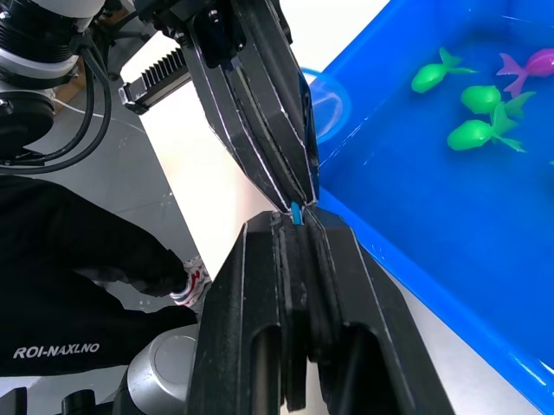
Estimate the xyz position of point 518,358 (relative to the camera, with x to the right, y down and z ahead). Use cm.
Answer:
(9.3, 5.9, 12.8)

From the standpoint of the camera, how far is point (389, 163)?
244 mm

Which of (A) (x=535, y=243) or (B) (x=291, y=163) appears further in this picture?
(A) (x=535, y=243)

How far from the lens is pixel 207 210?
0.361 metres

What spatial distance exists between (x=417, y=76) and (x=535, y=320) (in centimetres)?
17.5

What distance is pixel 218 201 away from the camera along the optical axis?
359 mm

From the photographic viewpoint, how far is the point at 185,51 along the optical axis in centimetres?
11.4

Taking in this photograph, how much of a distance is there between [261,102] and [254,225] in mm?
43

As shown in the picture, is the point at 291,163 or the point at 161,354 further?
the point at 161,354

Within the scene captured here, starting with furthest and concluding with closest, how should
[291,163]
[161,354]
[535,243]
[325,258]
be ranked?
[161,354] > [535,243] > [291,163] > [325,258]

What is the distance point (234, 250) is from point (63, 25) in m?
0.225

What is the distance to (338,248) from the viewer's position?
68mm

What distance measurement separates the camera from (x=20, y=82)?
0.229m

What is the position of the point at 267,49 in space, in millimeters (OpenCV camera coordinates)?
(-3, -48, 104)

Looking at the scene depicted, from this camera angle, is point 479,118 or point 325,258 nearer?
point 325,258

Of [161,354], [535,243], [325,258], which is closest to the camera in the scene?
[325,258]

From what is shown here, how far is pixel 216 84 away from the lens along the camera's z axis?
106 millimetres

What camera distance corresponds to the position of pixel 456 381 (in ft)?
0.612

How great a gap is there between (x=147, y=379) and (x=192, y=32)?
13.45 inches

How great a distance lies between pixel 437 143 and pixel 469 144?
2.5 cm

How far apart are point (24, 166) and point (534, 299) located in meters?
0.378

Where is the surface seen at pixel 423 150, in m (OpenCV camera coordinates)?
(0.104, -0.038, 0.238)

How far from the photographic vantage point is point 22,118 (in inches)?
9.52
